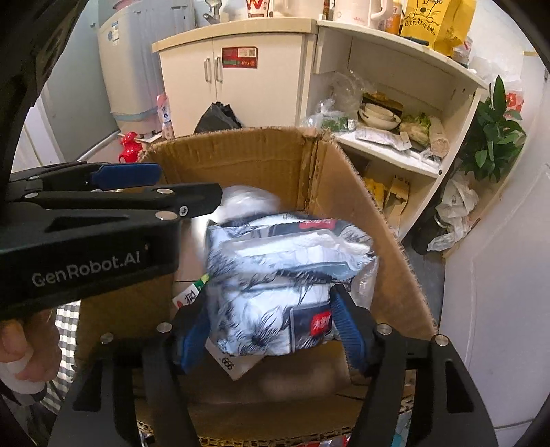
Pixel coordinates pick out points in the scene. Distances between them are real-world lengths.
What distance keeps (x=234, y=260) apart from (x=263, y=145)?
6.71 inches

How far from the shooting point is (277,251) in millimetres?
122

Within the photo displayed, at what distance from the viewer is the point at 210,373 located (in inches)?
7.52

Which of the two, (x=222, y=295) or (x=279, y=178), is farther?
(x=279, y=178)

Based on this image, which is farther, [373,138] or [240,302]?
[373,138]

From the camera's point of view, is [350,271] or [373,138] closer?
[350,271]

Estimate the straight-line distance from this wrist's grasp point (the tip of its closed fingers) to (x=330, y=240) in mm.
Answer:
46

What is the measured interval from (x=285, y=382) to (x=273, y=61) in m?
0.719

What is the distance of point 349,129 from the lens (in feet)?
1.978

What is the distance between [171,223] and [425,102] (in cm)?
99.8

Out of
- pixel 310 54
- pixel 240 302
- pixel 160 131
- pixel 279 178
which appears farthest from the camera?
pixel 160 131

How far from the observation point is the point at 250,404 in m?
0.170

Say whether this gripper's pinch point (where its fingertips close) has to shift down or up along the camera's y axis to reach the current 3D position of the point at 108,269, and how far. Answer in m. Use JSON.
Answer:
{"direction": "up", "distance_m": 0.026}

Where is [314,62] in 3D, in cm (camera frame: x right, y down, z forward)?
(11.1, -47.6, 45.4)

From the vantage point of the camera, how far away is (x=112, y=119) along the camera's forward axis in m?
0.958

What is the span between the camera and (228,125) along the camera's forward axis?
61.9 centimetres

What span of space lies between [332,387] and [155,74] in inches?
48.92

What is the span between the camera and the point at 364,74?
65.9cm

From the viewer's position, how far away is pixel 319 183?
10.71 inches

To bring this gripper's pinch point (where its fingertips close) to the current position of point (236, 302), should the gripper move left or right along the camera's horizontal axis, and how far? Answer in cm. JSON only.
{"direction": "left", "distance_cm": 2.3}

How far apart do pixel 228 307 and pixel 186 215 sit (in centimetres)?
5.6

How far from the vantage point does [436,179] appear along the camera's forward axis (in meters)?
0.529

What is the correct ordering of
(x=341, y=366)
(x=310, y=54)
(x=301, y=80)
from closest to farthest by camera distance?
(x=341, y=366) → (x=310, y=54) → (x=301, y=80)

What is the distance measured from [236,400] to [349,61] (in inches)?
42.41

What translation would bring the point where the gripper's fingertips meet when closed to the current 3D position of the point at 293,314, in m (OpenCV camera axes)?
(0.009, 0.009, -0.019)

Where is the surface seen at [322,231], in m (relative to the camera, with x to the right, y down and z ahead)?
(0.031, 0.001, 0.134)

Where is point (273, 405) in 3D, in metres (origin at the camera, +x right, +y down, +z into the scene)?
(-0.001, 0.181, 0.165)
